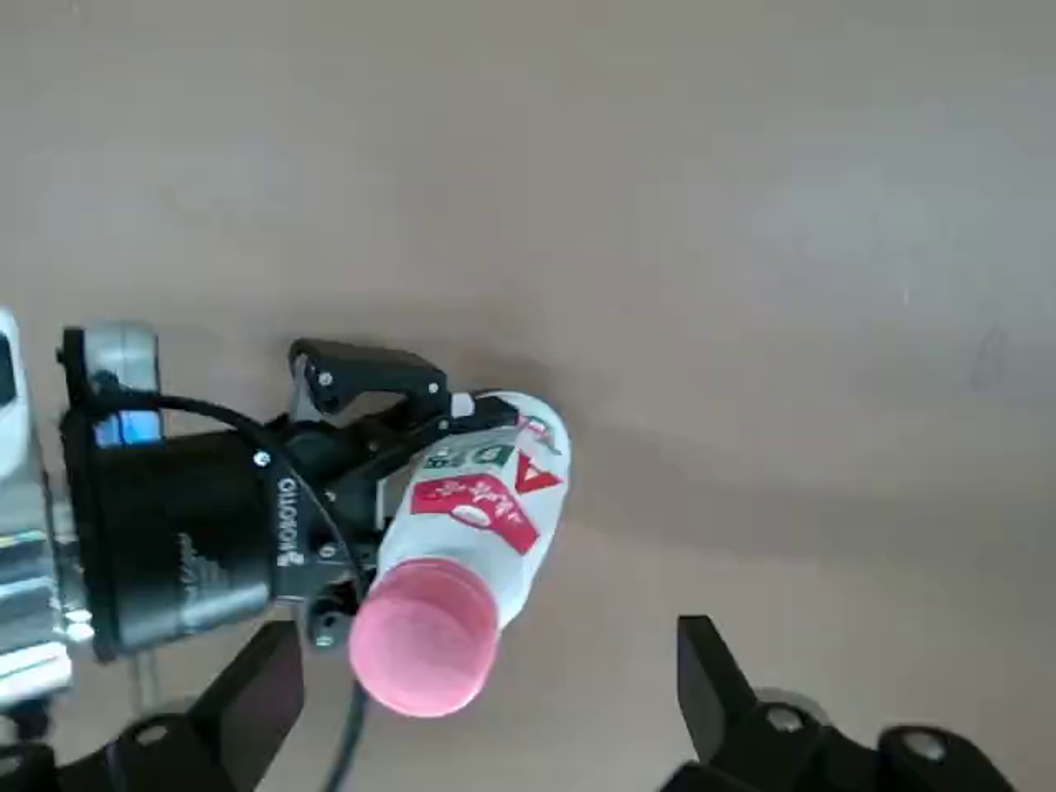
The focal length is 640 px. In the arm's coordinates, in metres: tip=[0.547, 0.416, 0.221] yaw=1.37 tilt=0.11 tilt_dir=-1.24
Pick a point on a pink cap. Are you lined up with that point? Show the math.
Pink cap: at (423, 642)
Going straight down, the gripper lands at: (526, 518)
Gap right in the image: about -0.022 m
Gap up in the image: about -0.015 m
Image right, in the arm's axes = (cos(yaw), sin(yaw)) = (cos(1.37), sin(1.37)) = (0.199, 0.980)
Image up, in the arm's axes = (-sin(yaw), cos(yaw)) = (-0.980, 0.199)
Move = gap right * image right + gap up * image up = -0.022 * (0.199, 0.980) + (-0.015) * (-0.980, 0.199) = (0.010, -0.025) m
New position = tip + move = (0.547, 0.416) + (0.010, -0.025) = (0.557, 0.391) m
Distance to move = sqrt(0.010^2 + (-0.025)^2) = 0.027 m
Lined up (within 0.02 m)? 0.027 >= 0.02, so no
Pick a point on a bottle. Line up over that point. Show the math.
Bottle: at (467, 540)
Going straight down, the gripper lands at: (526, 518)
Gap right in the image: about -0.016 m
Gap up in the image: about 0.002 m
Image right, in the arm's axes = (cos(yaw), sin(yaw)) = (cos(1.37), sin(1.37)) = (0.199, 0.980)
Image up, in the arm's axes = (-sin(yaw), cos(yaw)) = (-0.980, 0.199)
Move = gap right * image right + gap up * image up = -0.016 * (0.199, 0.980) + 0.002 * (-0.980, 0.199) = (-0.005, -0.015) m
New position = tip + move = (0.547, 0.416) + (-0.005, -0.015) = (0.542, 0.401) m
Distance to move = sqrt((-0.005)^2 + (-0.015)^2) = 0.016 m
Lined up before the move (within 0.02 m)? 0.016 < 0.02, so yes
